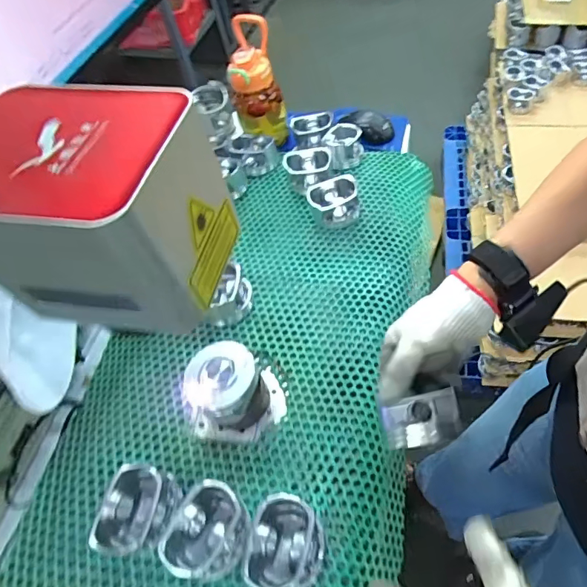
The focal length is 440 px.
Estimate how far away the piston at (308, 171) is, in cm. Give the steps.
Edges: (287, 176), (332, 157)
Real span ≈ 8.0 cm
Span in the image = √((332 − 287)² + (176 − 157)²) = 49 px
Depth = focal length × real span ÷ span in the image = 440 × 8.0 ÷ 49 = 71.8 cm
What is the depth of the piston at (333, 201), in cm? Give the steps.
Edges: (335, 176), (335, 229)
Real span ≈ 8.2 cm
Span in the image = 229 − 176 = 53 px
Depth = focal length × real span ÷ span in the image = 440 × 8.2 ÷ 53 = 68.1 cm
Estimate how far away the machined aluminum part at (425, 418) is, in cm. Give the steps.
Edges: (384, 430), (459, 411)
Real span ≈ 6.9 cm
Span in the image = √((459 − 384)² + (430 − 411)²) = 77 px
Depth = focal length × real span ÷ span in the image = 440 × 6.9 ÷ 77 = 39.4 cm
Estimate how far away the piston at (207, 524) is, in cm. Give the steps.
Edges: (205, 479), (205, 581)
Real span ≈ 9.6 cm
Span in the image = 581 − 479 = 102 px
Depth = focal length × real span ÷ span in the image = 440 × 9.6 ÷ 102 = 41.4 cm
